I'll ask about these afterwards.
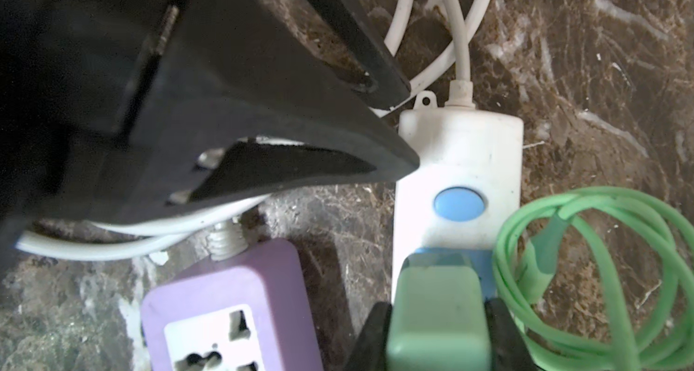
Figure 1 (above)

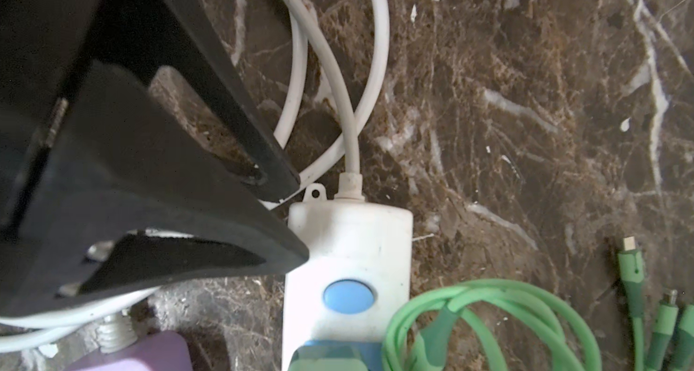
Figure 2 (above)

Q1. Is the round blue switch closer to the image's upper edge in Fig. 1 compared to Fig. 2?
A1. Yes.

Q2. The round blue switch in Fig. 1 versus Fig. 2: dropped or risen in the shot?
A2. Risen.

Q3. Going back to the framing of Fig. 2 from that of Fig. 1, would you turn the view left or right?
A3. Right.

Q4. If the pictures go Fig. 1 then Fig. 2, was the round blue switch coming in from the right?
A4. Yes.

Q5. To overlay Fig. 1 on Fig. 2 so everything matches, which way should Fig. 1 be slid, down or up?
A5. Down.

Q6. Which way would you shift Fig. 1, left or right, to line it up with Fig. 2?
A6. Left.

